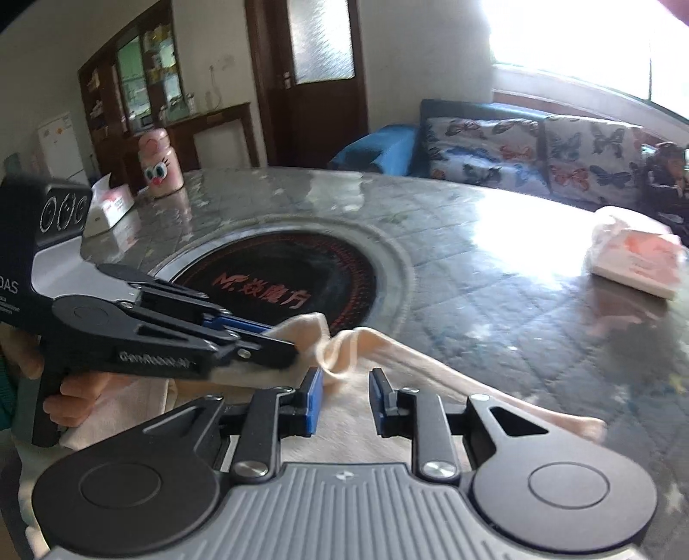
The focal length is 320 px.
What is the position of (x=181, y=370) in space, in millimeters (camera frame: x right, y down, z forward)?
(-79, 35, 137)

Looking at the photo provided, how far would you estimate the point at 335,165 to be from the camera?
1196 mm

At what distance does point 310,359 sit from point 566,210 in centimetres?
44.8

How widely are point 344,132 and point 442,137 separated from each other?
88.7 centimetres

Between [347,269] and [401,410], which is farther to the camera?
[347,269]

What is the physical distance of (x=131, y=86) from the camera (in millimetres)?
2867

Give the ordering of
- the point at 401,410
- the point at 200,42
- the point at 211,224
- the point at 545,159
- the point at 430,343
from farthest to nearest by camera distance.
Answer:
1. the point at 200,42
2. the point at 545,159
3. the point at 211,224
4. the point at 430,343
5. the point at 401,410

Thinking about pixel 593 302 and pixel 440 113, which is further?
pixel 440 113

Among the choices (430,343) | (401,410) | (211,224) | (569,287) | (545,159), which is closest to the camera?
(401,410)

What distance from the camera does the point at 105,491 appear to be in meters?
0.04

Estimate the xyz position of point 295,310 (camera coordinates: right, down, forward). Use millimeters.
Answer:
(-43, 10, 275)

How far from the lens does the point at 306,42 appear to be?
1.86 metres

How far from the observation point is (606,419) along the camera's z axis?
149 mm

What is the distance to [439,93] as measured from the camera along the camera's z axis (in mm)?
1539

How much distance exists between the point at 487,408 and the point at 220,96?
2.81 meters

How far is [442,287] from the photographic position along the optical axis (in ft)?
0.91

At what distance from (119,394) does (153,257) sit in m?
0.26

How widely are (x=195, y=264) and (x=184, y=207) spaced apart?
0.775 ft

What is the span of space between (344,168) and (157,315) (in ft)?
3.77

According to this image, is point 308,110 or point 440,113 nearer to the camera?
point 440,113

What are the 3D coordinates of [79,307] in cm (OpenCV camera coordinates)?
(-13.2, 0.5, 11.9)

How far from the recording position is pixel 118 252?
16.25 inches

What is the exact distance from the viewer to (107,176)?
52.5 cm
